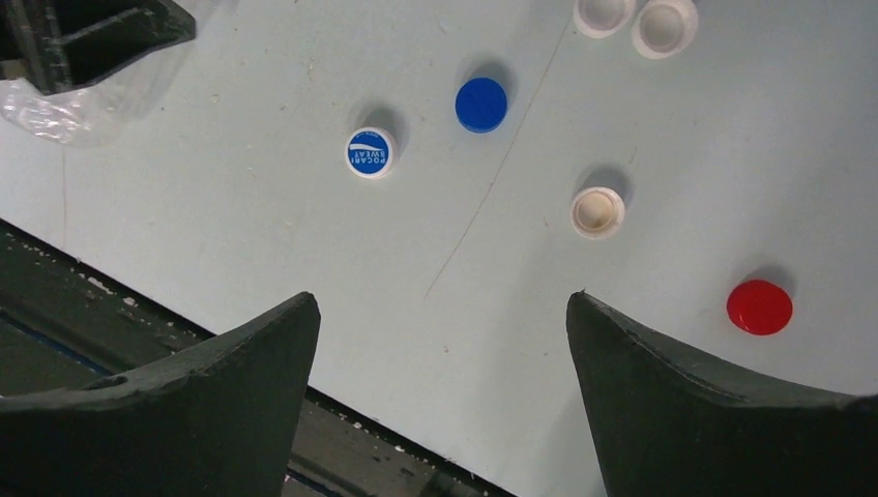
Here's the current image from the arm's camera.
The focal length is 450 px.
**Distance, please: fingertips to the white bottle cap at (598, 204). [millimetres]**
154 mm

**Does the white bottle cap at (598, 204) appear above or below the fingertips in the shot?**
above

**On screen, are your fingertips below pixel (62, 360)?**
no

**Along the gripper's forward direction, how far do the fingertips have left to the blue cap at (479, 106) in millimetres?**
142 mm

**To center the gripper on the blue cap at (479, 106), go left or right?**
right

